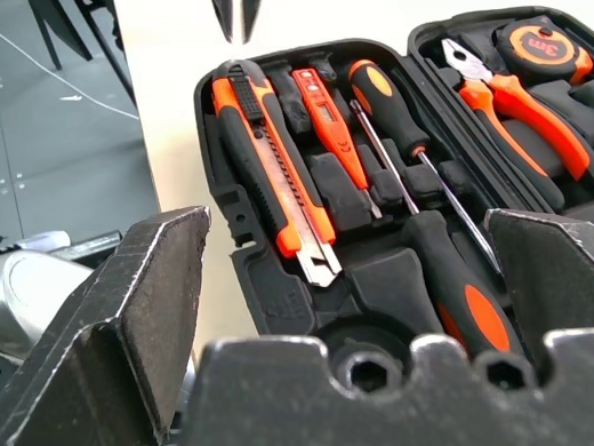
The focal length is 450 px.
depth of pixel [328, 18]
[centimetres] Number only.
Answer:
36.9
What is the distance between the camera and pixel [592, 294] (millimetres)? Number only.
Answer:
64
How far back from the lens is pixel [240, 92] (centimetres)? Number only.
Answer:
26.5
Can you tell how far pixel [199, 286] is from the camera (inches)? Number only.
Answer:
3.9
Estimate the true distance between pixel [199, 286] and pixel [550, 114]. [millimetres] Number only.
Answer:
247
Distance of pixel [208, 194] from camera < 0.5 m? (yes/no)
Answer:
yes
